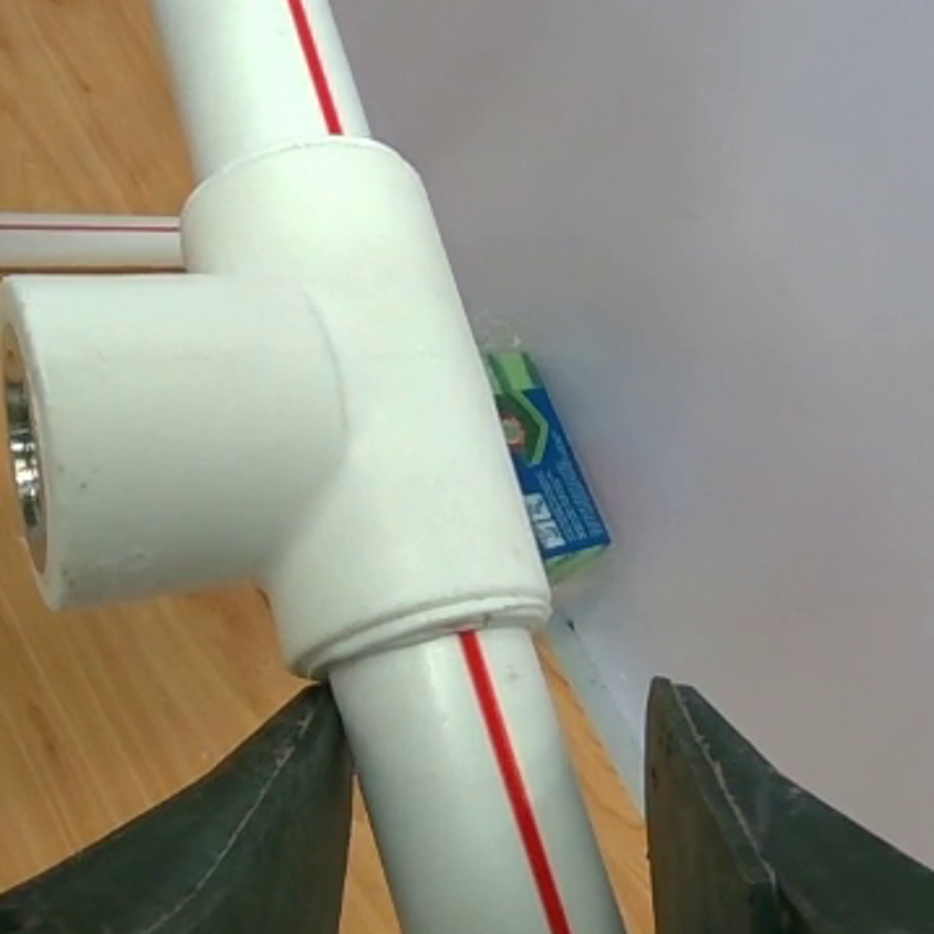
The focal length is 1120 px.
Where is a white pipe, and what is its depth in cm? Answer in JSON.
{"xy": [241, 16], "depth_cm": 14.5}
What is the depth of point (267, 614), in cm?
54.9
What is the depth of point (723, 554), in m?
0.552
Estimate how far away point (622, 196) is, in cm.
53.3
